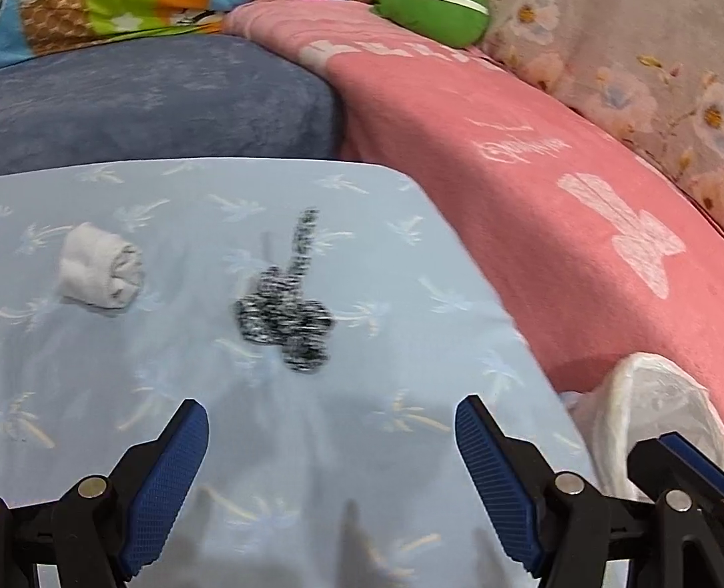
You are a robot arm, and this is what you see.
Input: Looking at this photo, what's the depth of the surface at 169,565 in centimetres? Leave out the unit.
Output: 15.9
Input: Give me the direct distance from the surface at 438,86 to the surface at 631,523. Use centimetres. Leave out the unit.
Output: 71.0
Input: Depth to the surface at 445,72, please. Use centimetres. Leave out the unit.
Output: 71.3
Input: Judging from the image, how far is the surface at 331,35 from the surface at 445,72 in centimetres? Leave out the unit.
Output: 23.6
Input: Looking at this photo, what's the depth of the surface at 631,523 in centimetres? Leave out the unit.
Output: 6.6
